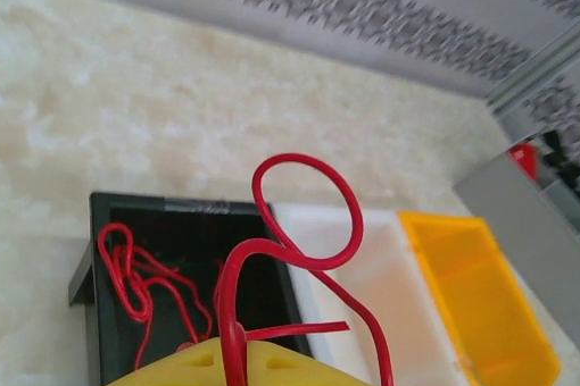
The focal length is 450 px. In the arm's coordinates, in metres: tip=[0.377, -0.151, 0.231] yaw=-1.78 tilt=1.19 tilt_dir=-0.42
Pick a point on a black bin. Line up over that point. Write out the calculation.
Black bin: at (165, 223)
Going straight down, the gripper lands: below the image
Offset right in the image ≈ 0.018 m
Offset up in the image ≈ 0.131 m
Image right, in the arm's axes = (cos(yaw), sin(yaw)) = (cos(-1.78), sin(-1.78)) = (-0.208, -0.978)
Image up, in the arm's axes = (-sin(yaw), cos(yaw)) = (0.978, -0.208)
Move = offset right * image right + offset up * image up = 0.018 * (-0.208, -0.978) + 0.131 * (0.978, -0.208) = (0.124, -0.045) m
Goal = tip + move = (0.377, -0.151) + (0.124, -0.045) = (0.501, -0.196) m
Distance to move = sqrt(0.124^2 + (-0.045)^2) = 0.132 m
Already lined up (within 0.02 m)? 0.132 >= 0.02, so no
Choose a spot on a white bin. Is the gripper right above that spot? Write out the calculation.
White bin: at (397, 321)
Going straight down, the gripper lands: below the image
Offset right in the image ≈ 0.213 m
Offset up in the image ≈ 0.113 m
Image right, in the arm's axes = (cos(yaw), sin(yaw)) = (cos(-1.78), sin(-1.78)) = (-0.208, -0.978)
Image up, in the arm's axes = (-sin(yaw), cos(yaw)) = (0.978, -0.208)
Move = offset right * image right + offset up * image up = 0.213 * (-0.208, -0.978) + 0.113 * (0.978, -0.208) = (0.066, -0.232) m
Goal = tip + move = (0.377, -0.151) + (0.066, -0.232) = (0.443, -0.383) m
Distance to move = sqrt(0.066^2 + (-0.232)^2) = 0.241 m
Lined up (within 0.02 m)? 0.241 >= 0.02, so no
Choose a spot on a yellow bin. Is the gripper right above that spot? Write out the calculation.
Yellow bin: at (495, 321)
Going straight down, the gripper lands: below the image
Offset right in the image ≈ 0.334 m
Offset up in the image ≈ 0.137 m
Image right, in the arm's axes = (cos(yaw), sin(yaw)) = (cos(-1.78), sin(-1.78)) = (-0.208, -0.978)
Image up, in the arm's axes = (-sin(yaw), cos(yaw)) = (0.978, -0.208)
Move = offset right * image right + offset up * image up = 0.334 * (-0.208, -0.978) + 0.137 * (0.978, -0.208) = (0.065, -0.355) m
Goal = tip + move = (0.377, -0.151) + (0.065, -0.355) = (0.442, -0.506) m
Distance to move = sqrt(0.065^2 + (-0.355)^2) = 0.361 m
Lined up (within 0.02 m)? 0.361 >= 0.02, so no
